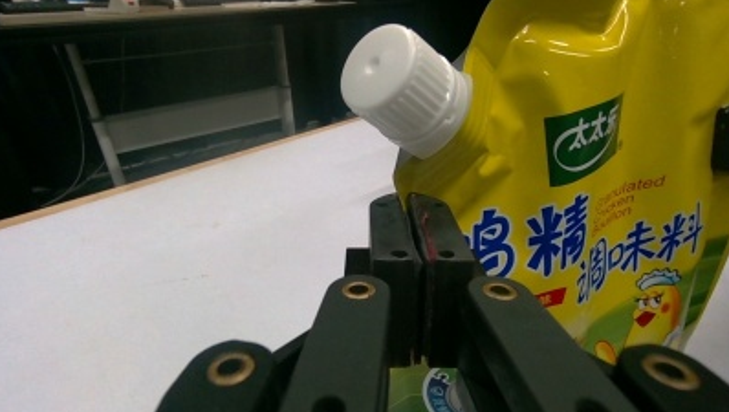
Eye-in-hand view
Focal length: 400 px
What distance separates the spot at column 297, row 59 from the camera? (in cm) 178.0 centimeters
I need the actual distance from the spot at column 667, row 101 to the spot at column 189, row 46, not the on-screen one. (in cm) 170.4 centimeters
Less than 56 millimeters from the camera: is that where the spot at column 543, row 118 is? nope
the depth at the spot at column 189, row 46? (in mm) 1520 millimeters
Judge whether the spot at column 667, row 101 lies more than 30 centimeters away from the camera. nope
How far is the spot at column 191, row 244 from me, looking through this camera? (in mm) 339 millimeters
